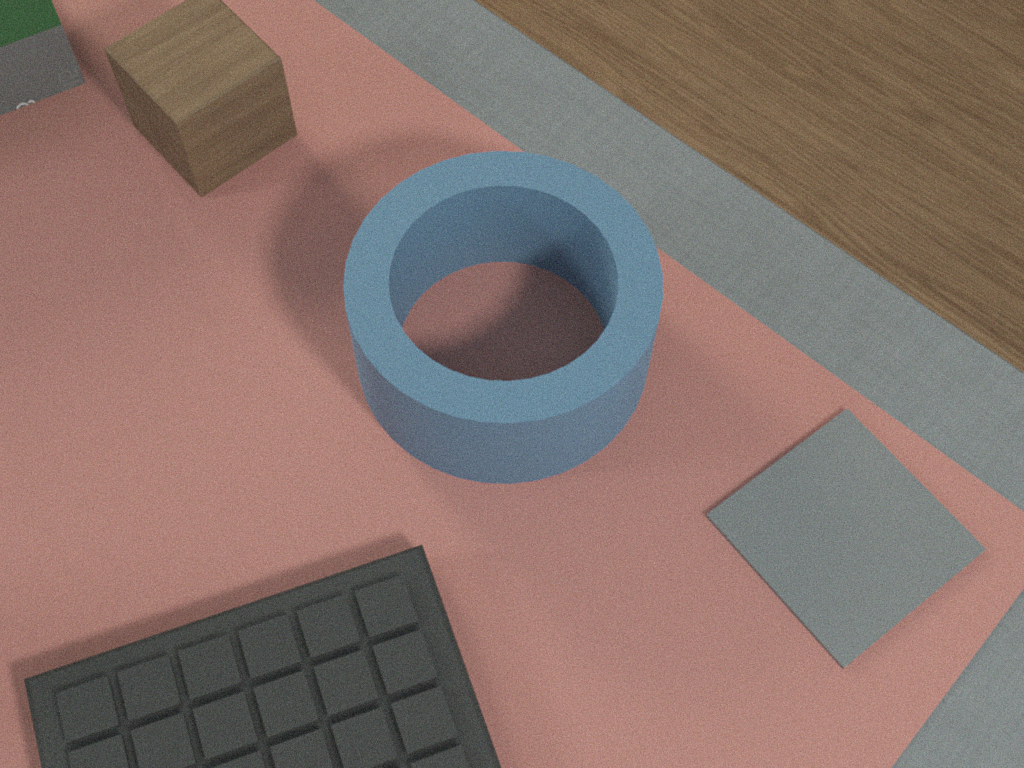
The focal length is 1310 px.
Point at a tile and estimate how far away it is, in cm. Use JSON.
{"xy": [845, 536], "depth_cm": 44.2}
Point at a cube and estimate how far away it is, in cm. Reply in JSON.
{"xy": [204, 91], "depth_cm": 47.2}
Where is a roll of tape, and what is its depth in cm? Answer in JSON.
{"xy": [490, 228], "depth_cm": 47.4}
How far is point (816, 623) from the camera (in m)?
0.43
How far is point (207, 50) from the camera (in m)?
0.48
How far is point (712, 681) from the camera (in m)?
0.42
